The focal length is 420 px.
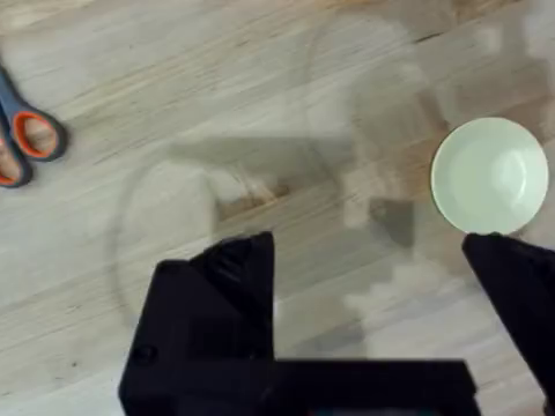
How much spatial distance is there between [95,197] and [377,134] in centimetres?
27.2

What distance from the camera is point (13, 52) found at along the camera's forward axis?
0.38 meters

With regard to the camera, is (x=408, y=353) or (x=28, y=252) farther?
(x=408, y=353)

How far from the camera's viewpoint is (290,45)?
1.303 ft

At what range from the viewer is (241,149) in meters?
0.40

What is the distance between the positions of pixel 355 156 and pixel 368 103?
52 mm

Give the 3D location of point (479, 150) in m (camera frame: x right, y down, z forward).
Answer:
(0.194, -0.055, 0.406)

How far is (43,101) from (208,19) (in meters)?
0.17

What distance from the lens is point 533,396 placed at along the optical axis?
425 millimetres

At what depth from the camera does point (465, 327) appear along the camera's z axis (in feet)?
1.37

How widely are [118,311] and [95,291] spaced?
2.8 cm

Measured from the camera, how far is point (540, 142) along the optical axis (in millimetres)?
415

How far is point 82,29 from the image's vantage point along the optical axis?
1.264 feet

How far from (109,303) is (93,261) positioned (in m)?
0.04

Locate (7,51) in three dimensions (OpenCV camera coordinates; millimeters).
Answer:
(-245, -142, 382)

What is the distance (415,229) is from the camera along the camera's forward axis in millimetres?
411

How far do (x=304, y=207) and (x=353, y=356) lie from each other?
0.15m

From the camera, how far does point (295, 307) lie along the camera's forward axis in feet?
1.33

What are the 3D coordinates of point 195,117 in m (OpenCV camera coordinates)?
(-0.076, -0.085, 0.394)
